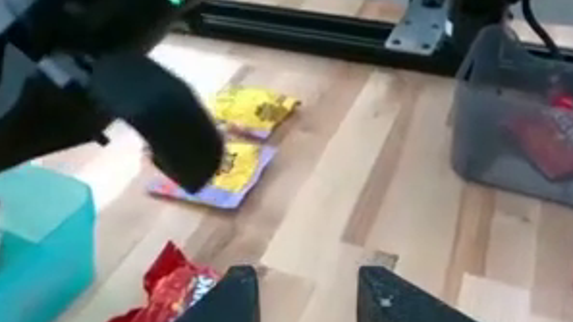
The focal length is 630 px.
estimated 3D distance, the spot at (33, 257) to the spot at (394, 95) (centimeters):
39.1
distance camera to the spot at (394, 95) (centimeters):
62.3
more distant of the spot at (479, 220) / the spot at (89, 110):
spot at (479, 220)
